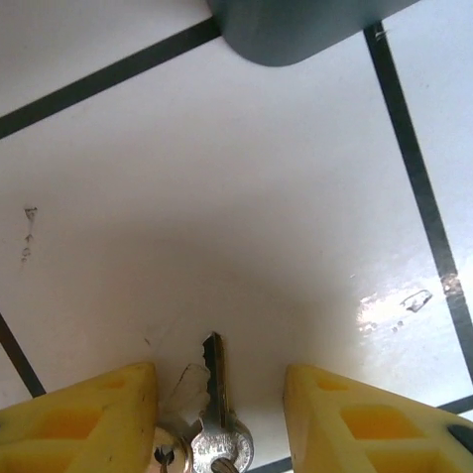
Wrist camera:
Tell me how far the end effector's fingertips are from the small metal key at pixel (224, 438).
0.6 in
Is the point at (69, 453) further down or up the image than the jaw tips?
down
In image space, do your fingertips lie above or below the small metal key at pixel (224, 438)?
above
